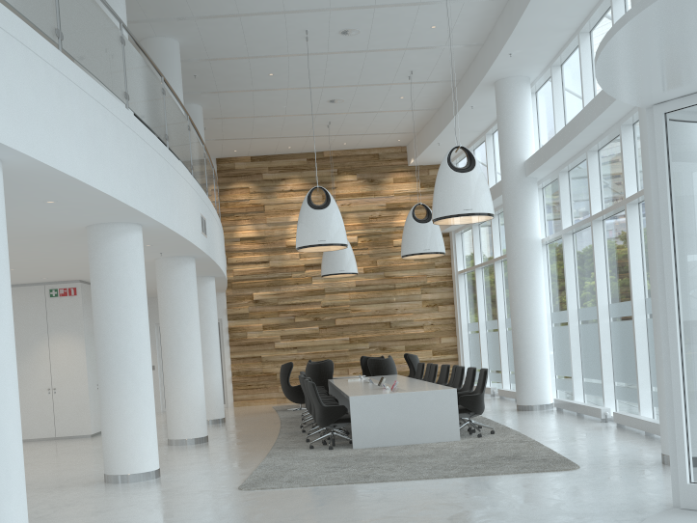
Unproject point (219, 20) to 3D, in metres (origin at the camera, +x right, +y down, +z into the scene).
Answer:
(-2.04, -3.77, 13.97)

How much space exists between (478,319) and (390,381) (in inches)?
261

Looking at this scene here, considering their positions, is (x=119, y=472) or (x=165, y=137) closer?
(x=119, y=472)

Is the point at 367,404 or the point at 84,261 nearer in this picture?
the point at 367,404

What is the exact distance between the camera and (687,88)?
636 centimetres

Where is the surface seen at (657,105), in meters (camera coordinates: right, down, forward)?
(2.37, -1.18, 6.73)

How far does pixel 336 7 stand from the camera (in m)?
13.8

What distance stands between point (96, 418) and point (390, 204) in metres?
10.1

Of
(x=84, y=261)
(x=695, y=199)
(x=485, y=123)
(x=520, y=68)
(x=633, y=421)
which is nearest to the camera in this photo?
(x=695, y=199)

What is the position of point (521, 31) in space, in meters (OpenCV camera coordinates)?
(2.70, -3.57, 13.85)

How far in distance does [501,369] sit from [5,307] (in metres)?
14.6

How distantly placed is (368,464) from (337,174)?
46.7 ft

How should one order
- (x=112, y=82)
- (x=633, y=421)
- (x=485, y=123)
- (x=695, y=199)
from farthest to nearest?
(x=485, y=123), (x=633, y=421), (x=112, y=82), (x=695, y=199)

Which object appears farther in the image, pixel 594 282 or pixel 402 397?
pixel 594 282

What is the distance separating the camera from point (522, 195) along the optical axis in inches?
627

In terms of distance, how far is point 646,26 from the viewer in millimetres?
5012

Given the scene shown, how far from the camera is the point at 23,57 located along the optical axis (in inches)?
271

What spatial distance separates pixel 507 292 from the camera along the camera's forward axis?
19.5 meters

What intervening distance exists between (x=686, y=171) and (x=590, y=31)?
793 centimetres

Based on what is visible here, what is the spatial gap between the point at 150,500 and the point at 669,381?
5.18 metres

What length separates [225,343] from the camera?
2291 centimetres

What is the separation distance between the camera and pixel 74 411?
1653 cm

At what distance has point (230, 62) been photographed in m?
15.9
